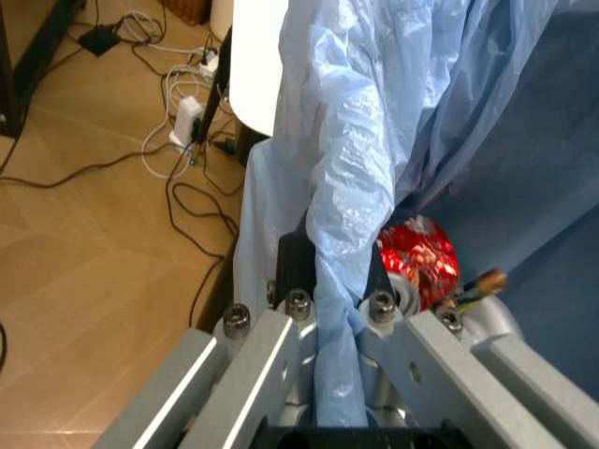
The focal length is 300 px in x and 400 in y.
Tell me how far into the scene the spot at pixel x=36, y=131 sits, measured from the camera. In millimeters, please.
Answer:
1013 mm
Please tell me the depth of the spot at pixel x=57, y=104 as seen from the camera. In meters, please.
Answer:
1.095 m
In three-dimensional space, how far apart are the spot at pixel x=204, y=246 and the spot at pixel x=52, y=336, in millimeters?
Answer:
464 mm
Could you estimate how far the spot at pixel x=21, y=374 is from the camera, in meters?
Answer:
0.718 m
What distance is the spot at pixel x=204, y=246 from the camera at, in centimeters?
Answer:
109.5 cm
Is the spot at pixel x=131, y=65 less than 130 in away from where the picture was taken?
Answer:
Yes
